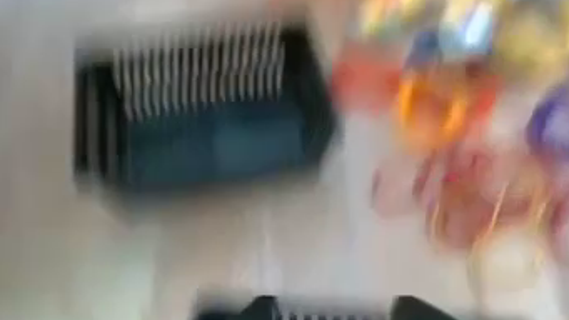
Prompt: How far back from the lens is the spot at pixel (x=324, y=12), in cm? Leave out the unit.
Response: 46.4

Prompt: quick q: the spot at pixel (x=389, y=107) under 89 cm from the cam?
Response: Yes

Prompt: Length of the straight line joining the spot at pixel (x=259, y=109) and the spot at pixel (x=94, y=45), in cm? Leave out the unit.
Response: 16.1

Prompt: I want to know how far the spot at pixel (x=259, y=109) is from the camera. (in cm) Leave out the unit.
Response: 39.9

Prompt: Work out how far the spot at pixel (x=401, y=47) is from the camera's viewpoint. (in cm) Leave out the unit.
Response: 42.8

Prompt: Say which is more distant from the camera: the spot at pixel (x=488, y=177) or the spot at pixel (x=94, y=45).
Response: spot at pixel (x=94, y=45)

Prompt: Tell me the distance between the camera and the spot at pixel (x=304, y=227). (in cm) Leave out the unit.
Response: 33.8

